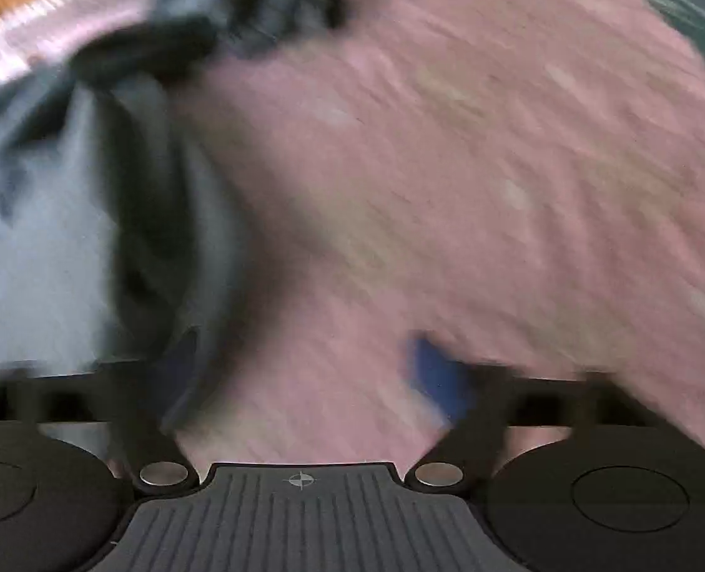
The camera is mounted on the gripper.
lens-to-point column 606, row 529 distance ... 5 centimeters.
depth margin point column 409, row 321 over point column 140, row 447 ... 17 centimeters.
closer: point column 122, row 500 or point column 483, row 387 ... Point column 122, row 500.
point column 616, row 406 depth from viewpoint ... 8 centimeters.
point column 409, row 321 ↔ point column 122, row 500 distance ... 19 centimeters.
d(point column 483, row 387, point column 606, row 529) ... 4 centimeters.
